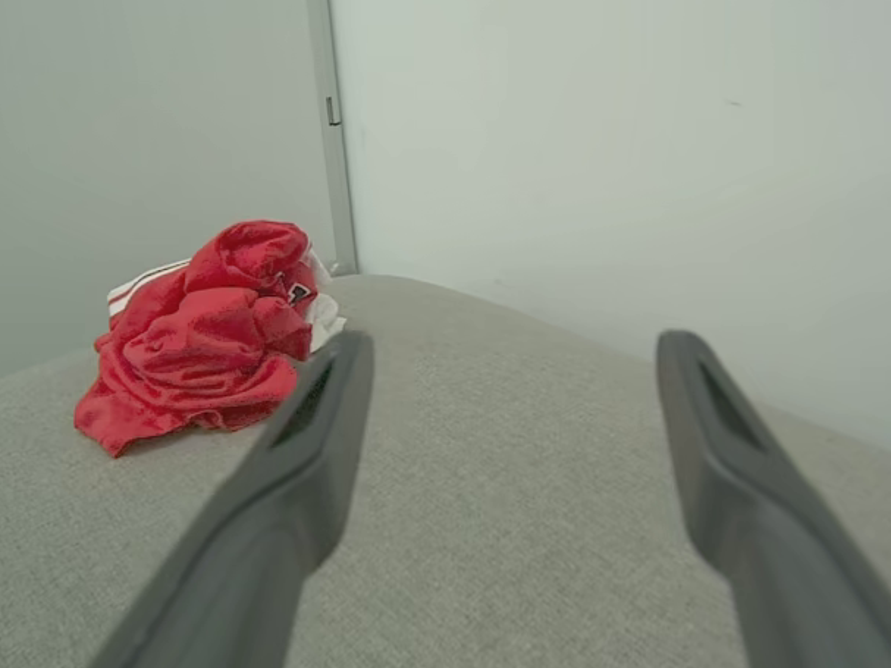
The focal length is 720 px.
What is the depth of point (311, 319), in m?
0.498
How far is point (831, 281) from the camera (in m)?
0.558
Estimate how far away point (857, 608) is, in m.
0.066
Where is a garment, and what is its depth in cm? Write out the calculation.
Location: (210, 338)
Endpoints: (75, 414), (319, 284)
Apparent size = √((319 - 75)² + (414 - 284)²) = 276 px
True size ≈ 16.5 cm
Distance from the camera = focal length · true size / apparent size = 720 · 16.5 / 276 = 43.0 cm
